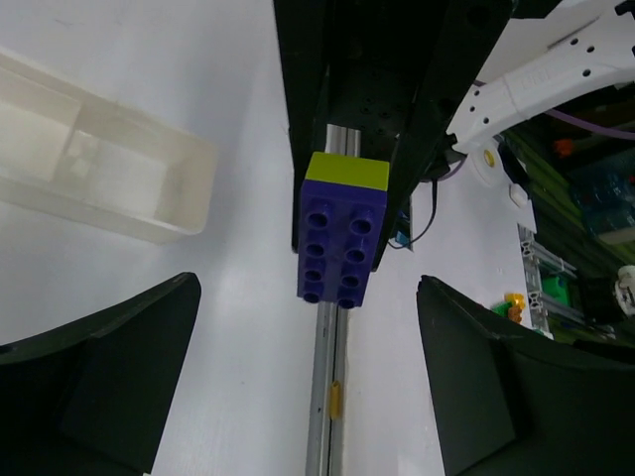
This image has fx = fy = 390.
Along the image's horizontal axis, which side of the jaws does the purple-blue lego at (x=340, y=215) fall on?
A: right
B: left
Answer:
A
Out of reach or not: with a 70mm straight-line reach from the fingertips, is the yellow-green lego at (x=327, y=168) out of reach?
A: No
B: Yes
Answer:
A
moving the gripper 31mm forward: do the fingertips end up past the purple-blue lego at (x=340, y=215)?
A: No
B: Yes
Answer:
B
